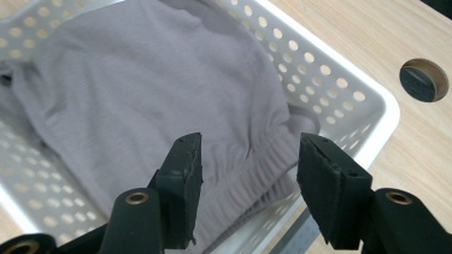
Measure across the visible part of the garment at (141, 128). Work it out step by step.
Actual span ≈ 18.7 cm
Edge pixels: (83, 188), (241, 25)
Apparent span = √((241 − 83)² + (188 − 25)²) = 227 px
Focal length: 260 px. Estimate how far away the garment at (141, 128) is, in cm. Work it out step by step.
Depth = focal length × actual span ÷ apparent span = 260 × 18.7 ÷ 227 = 21.4 cm
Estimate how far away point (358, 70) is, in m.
0.17
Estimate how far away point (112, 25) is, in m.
0.23
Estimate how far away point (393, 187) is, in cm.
23.4
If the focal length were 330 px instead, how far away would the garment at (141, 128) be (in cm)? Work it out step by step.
Depth = focal length × actual span ÷ apparent span = 330 × 18.7 ÷ 227 = 27.2 cm
